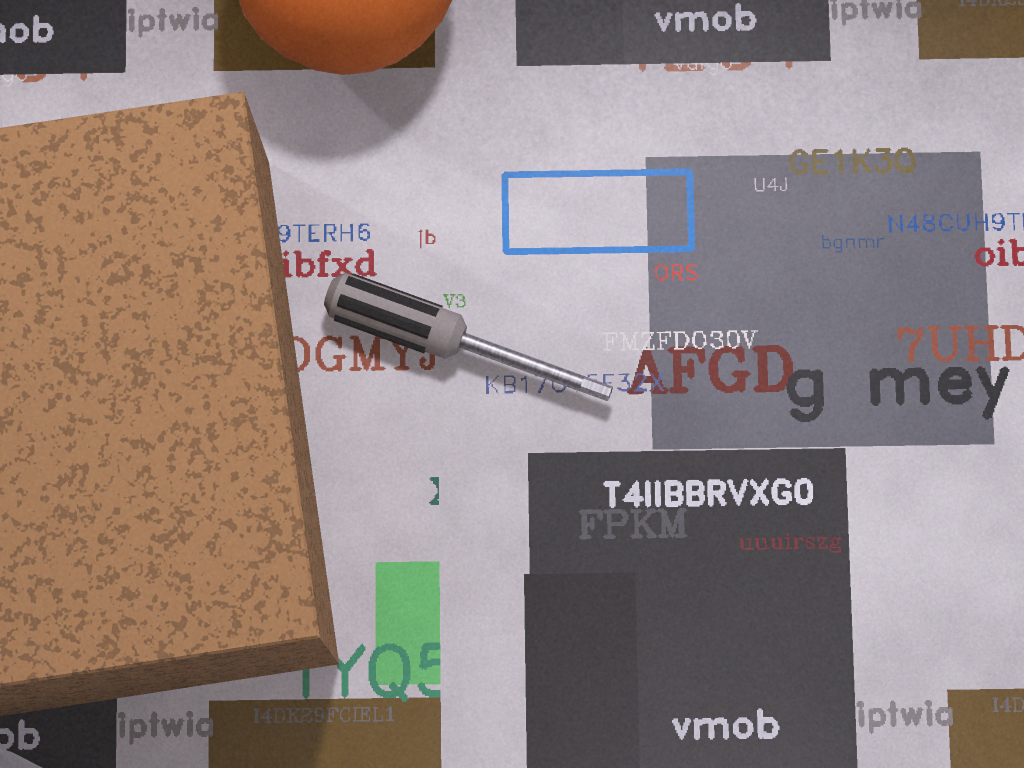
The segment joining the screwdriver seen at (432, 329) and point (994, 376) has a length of 7.3 inches.
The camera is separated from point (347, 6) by 34.9 inches.
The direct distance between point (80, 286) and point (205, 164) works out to 2.1 inches.
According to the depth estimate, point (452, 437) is 36.2 inches from the camera.
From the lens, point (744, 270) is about 36.6 inches away.
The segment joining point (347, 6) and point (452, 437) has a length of 5.7 inches.
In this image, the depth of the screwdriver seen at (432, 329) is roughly 35.9 inches.
